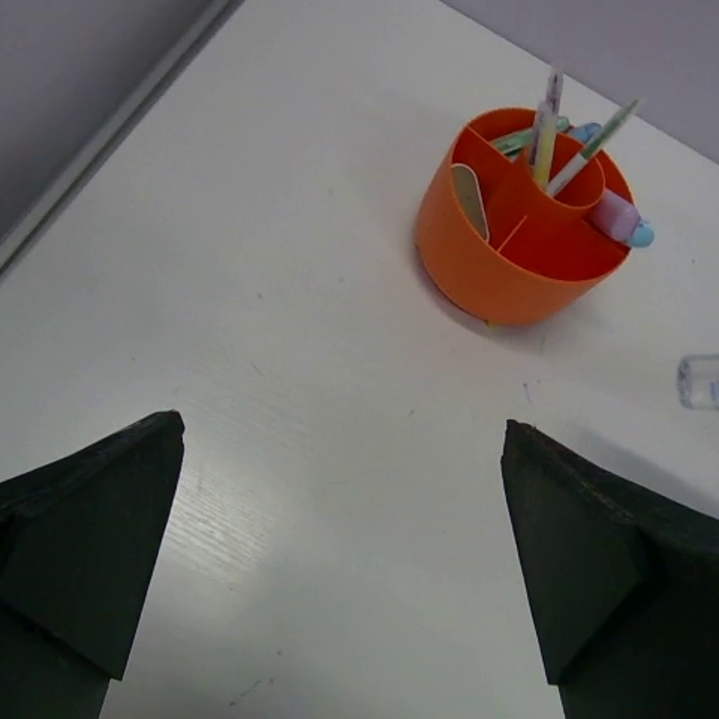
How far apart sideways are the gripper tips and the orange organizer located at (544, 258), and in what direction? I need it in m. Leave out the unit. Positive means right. 0.142
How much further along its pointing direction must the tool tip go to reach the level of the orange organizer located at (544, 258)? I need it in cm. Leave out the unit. 26.6
